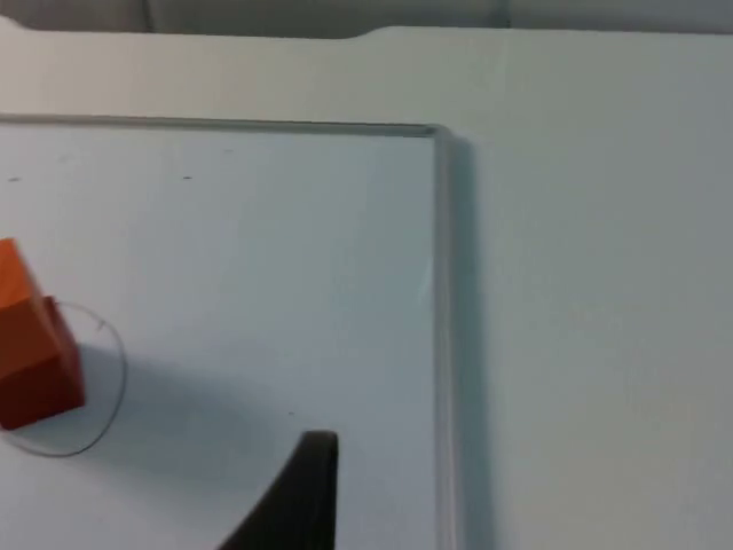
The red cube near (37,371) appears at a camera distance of 0.398m.
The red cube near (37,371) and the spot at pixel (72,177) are 0.232m apart.
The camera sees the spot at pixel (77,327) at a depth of 0.472m.
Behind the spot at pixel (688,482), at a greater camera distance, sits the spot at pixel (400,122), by 0.230m.
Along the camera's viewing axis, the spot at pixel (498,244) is 0.529m out.
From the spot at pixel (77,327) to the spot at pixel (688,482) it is 0.394m.
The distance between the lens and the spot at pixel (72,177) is 0.575m.
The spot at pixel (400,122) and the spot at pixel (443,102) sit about 0.050m from each other.
